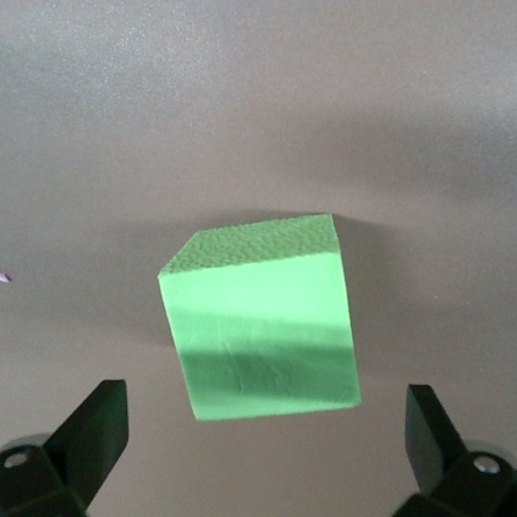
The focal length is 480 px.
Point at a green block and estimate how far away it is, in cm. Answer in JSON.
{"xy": [253, 291], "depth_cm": 15.7}
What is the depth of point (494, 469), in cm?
10.2
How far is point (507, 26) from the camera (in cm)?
18.9
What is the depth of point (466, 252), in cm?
21.4
